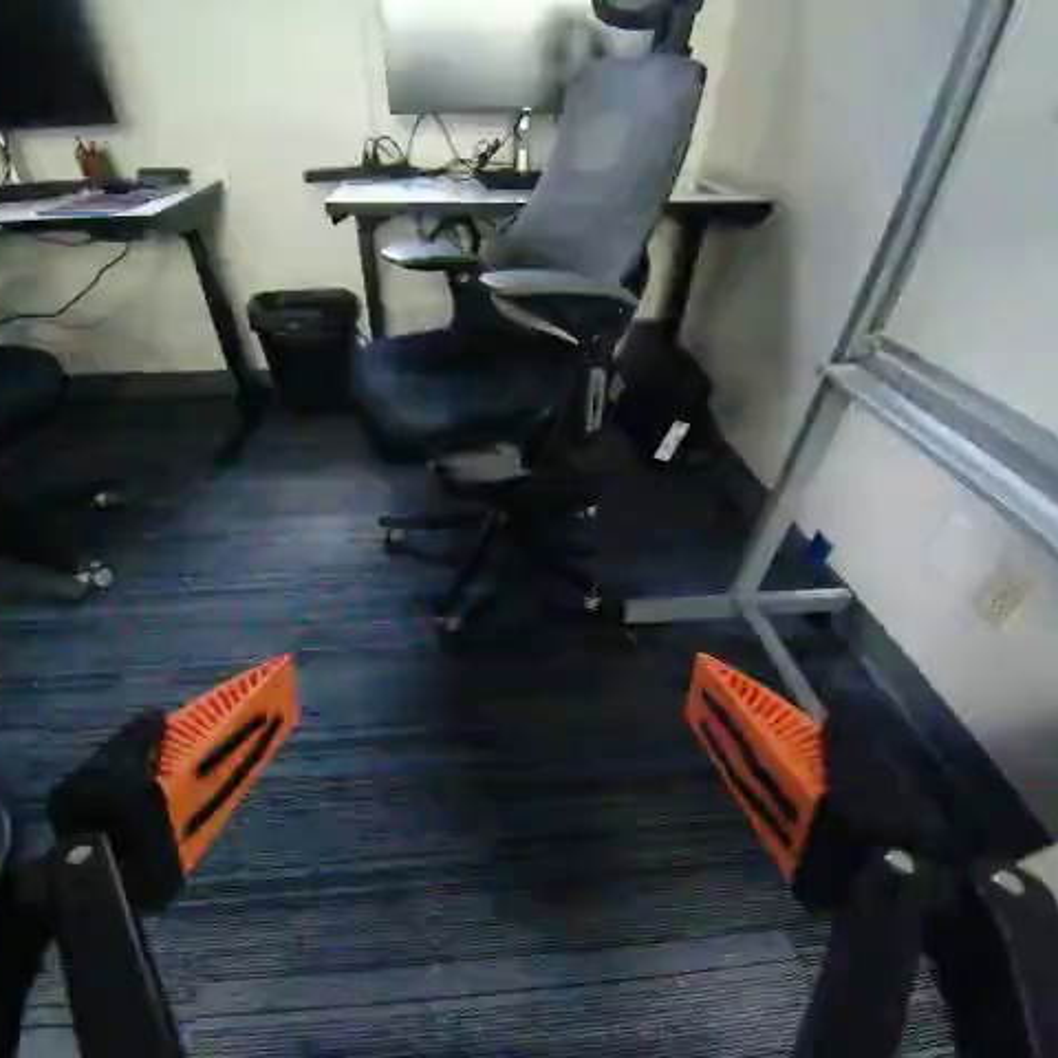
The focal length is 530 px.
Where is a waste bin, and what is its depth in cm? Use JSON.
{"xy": [307, 329], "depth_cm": 181.5}
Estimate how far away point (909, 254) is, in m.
0.719
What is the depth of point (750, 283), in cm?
158.9
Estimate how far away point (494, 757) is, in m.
1.021
